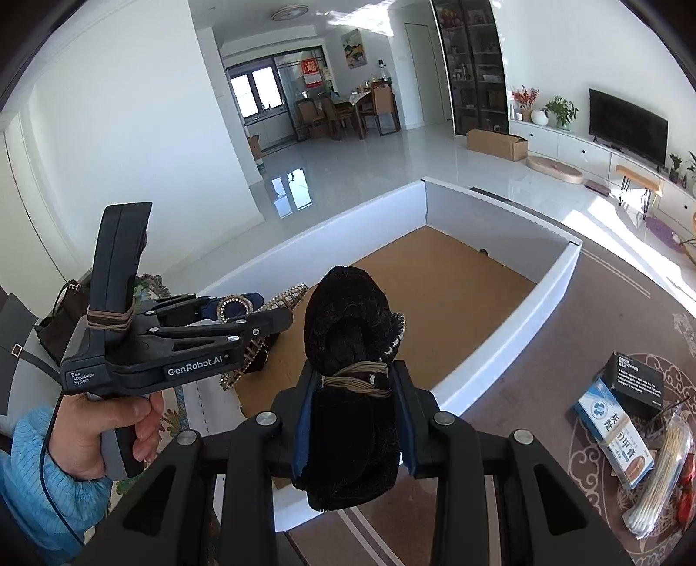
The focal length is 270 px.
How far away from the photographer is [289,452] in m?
0.07

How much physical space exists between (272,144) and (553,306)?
5404 millimetres

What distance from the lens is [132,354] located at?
107mm

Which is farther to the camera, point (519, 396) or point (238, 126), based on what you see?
point (238, 126)

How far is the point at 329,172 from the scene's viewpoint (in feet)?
8.55

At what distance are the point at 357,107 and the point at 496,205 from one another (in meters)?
4.00

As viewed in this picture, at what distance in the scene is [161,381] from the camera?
11.6cm

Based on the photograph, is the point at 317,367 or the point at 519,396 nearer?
the point at 317,367

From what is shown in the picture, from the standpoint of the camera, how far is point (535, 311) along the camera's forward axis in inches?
7.71

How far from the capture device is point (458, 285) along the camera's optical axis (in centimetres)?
36.7

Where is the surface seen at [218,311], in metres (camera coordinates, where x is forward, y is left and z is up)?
(0.216, 0.119, -0.011)

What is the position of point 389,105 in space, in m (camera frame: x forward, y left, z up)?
(3.341, -0.559, 2.993)

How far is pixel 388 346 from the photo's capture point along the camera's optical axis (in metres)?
0.12

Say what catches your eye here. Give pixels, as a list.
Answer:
- blue-and-white medicine carton (614, 435)
- black carton (640, 383)
- tan band (355, 381)

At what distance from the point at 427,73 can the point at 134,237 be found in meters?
5.00

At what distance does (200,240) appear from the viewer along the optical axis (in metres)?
1.62

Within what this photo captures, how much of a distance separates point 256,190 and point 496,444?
3.13 metres

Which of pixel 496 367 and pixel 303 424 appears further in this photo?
pixel 496 367
